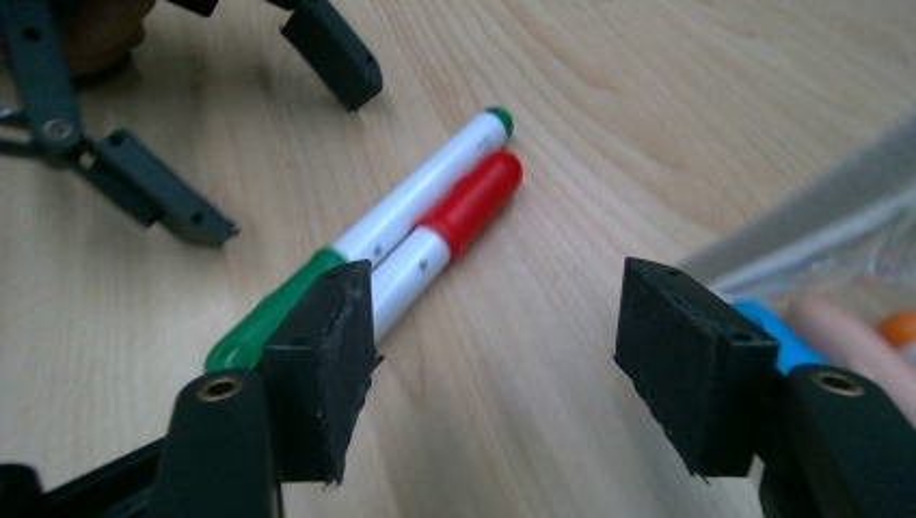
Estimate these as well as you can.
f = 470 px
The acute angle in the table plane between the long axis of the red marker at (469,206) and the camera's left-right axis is 55 degrees.
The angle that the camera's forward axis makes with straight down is 34 degrees.
